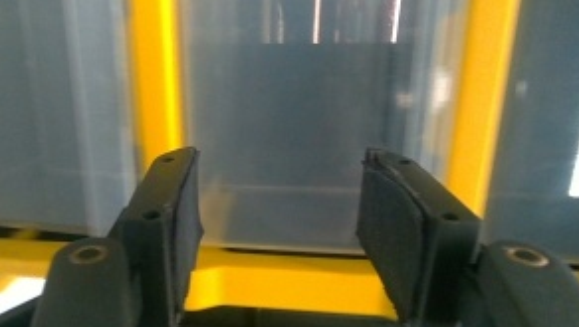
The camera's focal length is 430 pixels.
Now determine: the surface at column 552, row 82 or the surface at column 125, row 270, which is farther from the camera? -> surface at column 552, row 82
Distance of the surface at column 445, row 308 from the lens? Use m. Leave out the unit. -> 0.080
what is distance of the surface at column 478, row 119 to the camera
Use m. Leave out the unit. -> 0.131
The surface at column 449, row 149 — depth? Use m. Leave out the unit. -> 0.136
